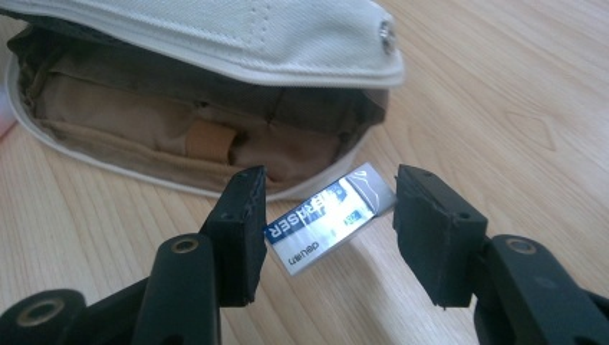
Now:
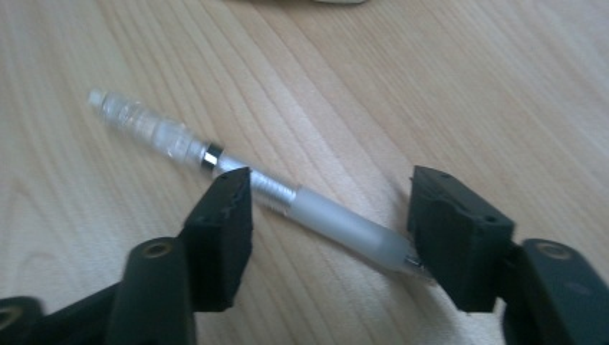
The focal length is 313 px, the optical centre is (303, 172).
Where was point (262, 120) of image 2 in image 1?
out of view
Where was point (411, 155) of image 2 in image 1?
out of view
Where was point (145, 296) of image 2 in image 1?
on the gripper
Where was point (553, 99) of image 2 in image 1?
hidden
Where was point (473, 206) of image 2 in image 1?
on the gripper
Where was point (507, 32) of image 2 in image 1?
hidden
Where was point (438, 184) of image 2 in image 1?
on the gripper
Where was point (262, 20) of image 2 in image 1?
hidden
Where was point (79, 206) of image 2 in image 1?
out of view
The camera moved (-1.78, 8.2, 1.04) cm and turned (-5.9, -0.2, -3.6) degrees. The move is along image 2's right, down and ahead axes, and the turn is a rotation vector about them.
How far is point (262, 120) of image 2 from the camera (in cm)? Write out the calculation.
In image 1: out of view, so can't triangulate
Depth ≈ 12.6 cm
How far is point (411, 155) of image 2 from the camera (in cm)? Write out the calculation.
In image 1: out of view, so can't triangulate
Depth ≈ 11.8 cm
